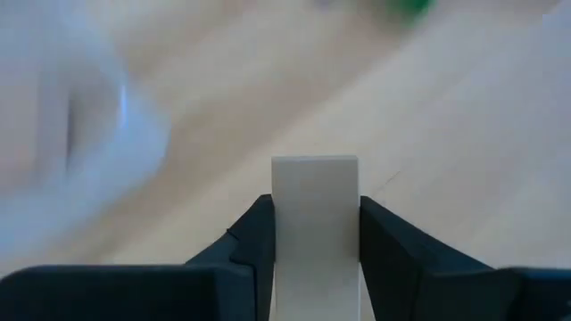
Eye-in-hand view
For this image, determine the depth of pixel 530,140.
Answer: It's roughly 26.2 cm from the lens.
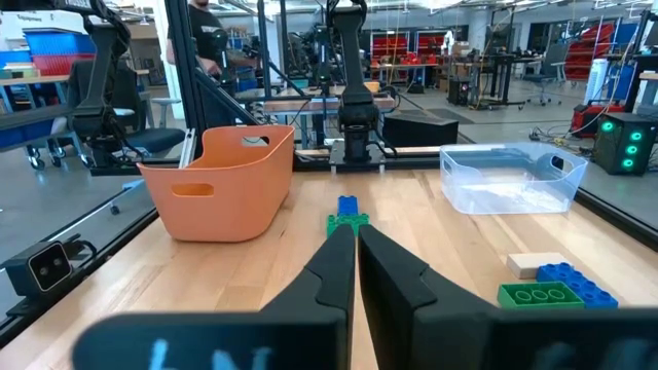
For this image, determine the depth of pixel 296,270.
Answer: It's roughly 40.3 cm from the lens.
